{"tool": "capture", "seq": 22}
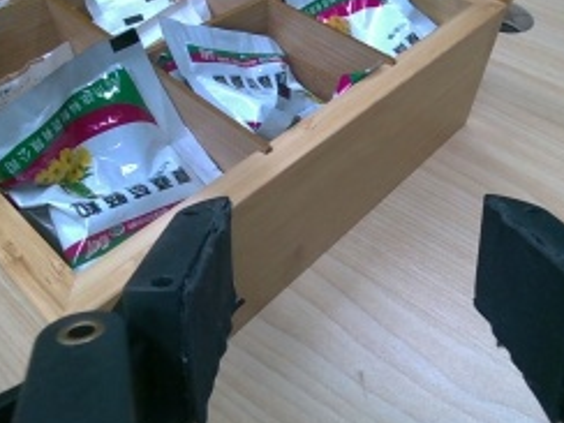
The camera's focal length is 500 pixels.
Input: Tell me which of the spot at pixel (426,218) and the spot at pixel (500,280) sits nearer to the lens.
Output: Should be the spot at pixel (500,280).
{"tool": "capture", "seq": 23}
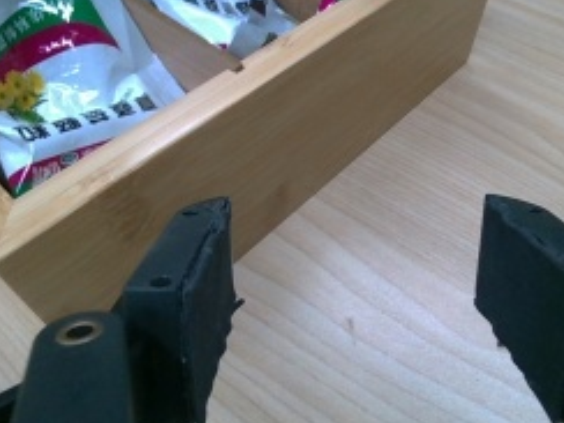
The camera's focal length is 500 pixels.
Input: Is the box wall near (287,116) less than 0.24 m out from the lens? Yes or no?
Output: Yes
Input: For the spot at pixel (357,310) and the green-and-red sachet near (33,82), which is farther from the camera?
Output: That would be the spot at pixel (357,310).
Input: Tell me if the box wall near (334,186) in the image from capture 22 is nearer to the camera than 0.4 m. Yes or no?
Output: Yes
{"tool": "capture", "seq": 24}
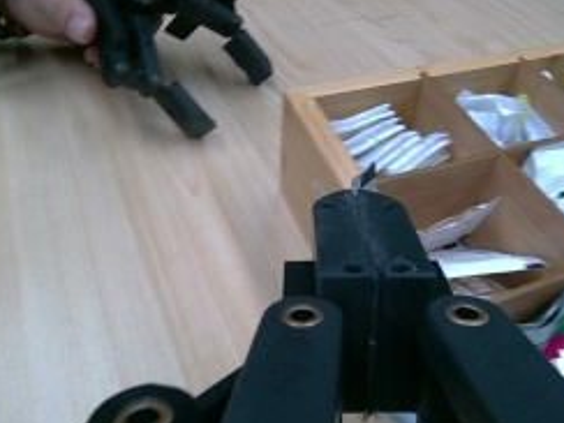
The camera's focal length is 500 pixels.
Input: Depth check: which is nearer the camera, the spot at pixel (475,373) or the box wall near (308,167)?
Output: The spot at pixel (475,373) is nearer.
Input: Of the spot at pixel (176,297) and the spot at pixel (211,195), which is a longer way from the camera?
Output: My answer is the spot at pixel (211,195).
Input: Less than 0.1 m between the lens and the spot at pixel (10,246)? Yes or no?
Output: No
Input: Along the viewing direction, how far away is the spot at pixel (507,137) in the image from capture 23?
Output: Around 0.23 m.
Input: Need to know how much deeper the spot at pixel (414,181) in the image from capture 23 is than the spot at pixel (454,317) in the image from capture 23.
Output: I'd say 0.04 m.
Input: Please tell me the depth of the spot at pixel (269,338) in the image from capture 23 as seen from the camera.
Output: Approximately 0.17 m.
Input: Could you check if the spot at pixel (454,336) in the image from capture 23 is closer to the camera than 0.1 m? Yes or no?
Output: No
